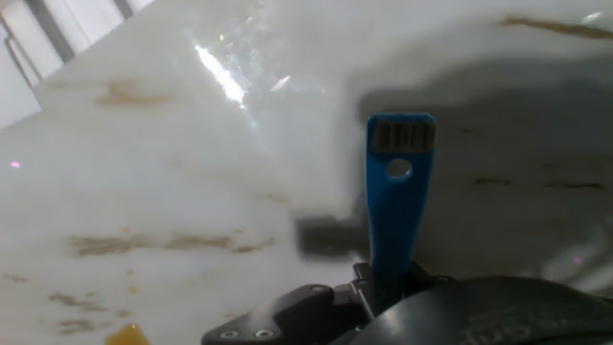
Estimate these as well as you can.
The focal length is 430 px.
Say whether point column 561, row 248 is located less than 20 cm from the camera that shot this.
No
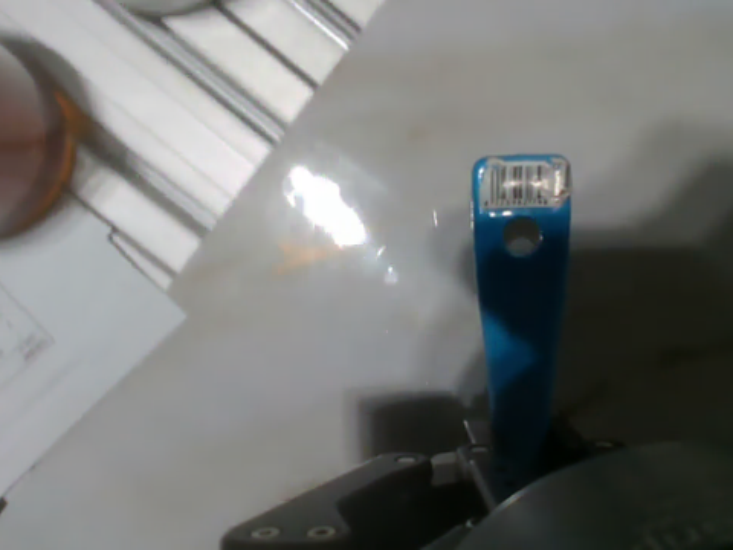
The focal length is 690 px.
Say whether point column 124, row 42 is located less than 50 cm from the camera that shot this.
Yes
